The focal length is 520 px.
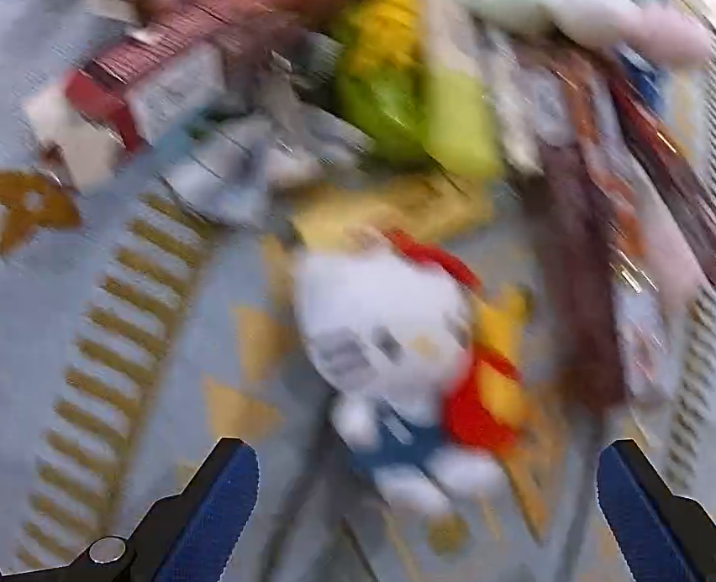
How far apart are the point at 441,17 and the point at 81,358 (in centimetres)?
17.5

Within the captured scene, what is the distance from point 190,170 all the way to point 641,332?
0.597ft

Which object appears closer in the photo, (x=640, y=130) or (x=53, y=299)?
(x=53, y=299)

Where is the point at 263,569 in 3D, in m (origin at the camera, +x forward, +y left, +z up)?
(0.156, 0.035, -0.094)

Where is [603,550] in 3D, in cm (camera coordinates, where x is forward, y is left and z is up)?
(20.6, -11.5, -12.5)

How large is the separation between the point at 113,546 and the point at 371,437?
0.092 m

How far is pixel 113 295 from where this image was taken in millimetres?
155

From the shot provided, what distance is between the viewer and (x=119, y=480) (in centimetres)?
14.6

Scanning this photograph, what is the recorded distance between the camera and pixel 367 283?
15.0 centimetres

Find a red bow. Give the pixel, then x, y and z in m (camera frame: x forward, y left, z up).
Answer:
(437, 258), at (0.166, -0.025, 0.011)

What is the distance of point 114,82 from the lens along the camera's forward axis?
0.370 feet

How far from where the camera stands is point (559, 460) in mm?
205

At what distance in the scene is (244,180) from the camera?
167mm

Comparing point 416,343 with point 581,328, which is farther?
point 581,328

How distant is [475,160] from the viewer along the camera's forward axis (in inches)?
6.56

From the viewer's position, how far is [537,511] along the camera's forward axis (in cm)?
19.7

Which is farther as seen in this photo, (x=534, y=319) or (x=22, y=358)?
(x=534, y=319)

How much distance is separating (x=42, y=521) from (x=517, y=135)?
21.4 centimetres
